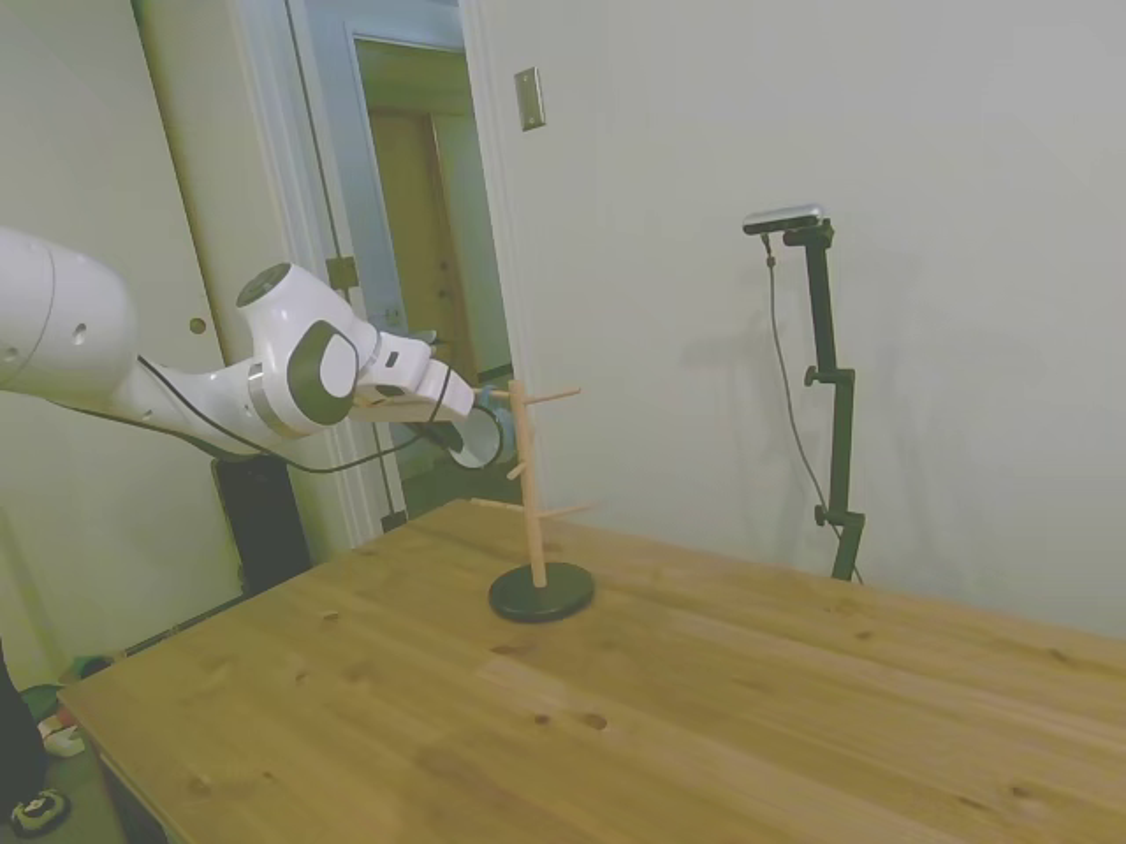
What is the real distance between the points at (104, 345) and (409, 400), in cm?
36.6
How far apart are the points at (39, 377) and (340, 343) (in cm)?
27.0
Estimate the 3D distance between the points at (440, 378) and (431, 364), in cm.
2.0
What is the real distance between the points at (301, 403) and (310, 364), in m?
0.038
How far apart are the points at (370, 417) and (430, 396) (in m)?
0.157
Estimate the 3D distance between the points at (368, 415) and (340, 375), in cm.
21.0
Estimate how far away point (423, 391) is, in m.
0.776
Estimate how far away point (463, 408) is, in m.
0.812
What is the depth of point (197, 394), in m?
0.687
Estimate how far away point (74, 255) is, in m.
0.484
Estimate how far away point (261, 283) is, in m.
0.691
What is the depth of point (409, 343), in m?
0.784
